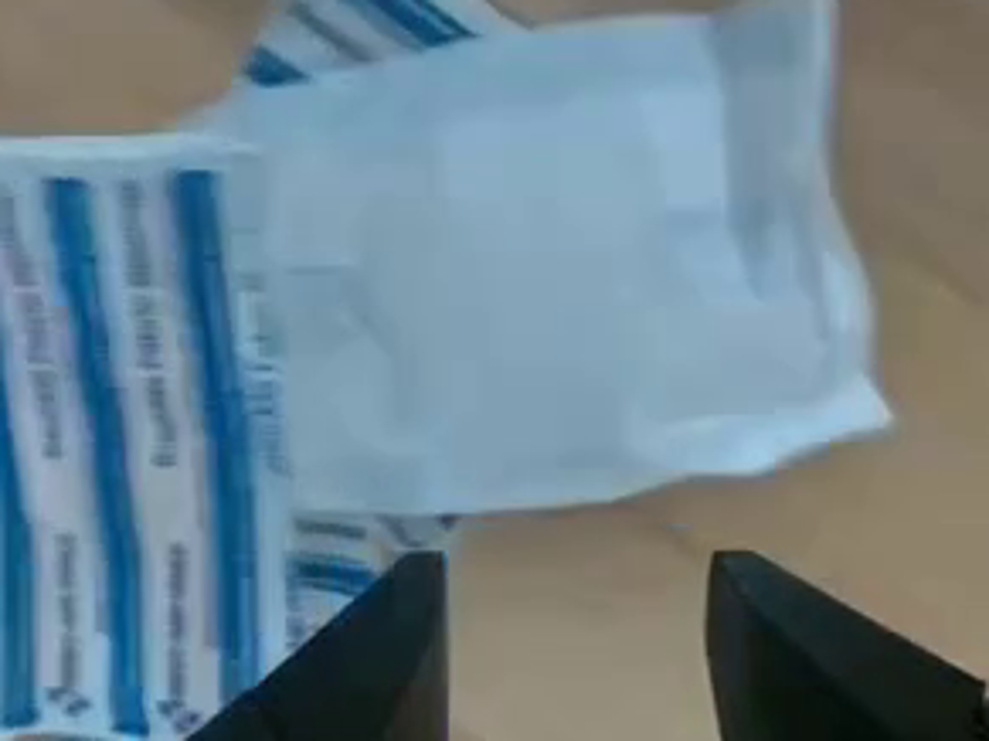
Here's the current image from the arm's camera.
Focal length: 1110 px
Which direction, right or left as seen in the image, should the blue-striped knuckle bandage packet at (76, 239) be nudged to get it farther from the plain white packet at (576, 304)? Left.
Tracing a straight line with your finger from the blue-striped knuckle bandage packet at (76, 239) toward the plain white packet at (576, 304), do you move left or right? Right.
